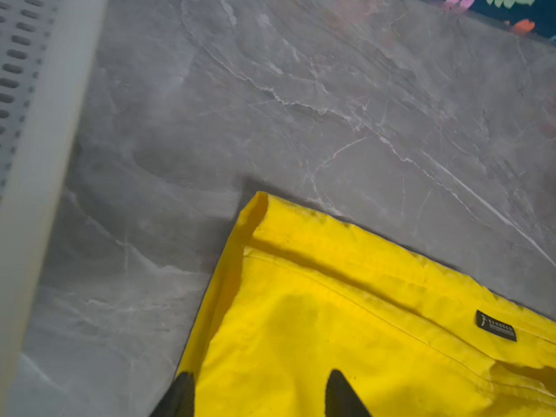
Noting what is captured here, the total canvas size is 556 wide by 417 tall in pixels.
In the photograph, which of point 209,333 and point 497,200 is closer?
point 209,333

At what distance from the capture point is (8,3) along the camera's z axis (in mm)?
181

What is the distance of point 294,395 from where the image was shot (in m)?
0.18

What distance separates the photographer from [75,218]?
174 mm

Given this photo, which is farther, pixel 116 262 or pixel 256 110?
pixel 256 110

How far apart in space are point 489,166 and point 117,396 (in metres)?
0.39

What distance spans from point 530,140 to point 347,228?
290 mm

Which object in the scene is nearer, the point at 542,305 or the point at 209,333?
the point at 209,333

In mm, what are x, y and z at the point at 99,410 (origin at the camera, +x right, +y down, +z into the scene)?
(-101, 106, 157)

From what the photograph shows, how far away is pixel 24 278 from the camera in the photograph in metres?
0.16

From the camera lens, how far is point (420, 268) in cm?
25.3

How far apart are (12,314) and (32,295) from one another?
0.01m

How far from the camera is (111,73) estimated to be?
0.20 metres

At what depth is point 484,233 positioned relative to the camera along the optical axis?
0.30 metres

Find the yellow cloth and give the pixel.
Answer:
(360,387)

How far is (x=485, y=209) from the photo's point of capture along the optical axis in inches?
12.28

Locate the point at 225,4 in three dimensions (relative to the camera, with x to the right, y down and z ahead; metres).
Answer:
(-0.045, -0.160, 0.252)

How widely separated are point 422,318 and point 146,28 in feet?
0.99
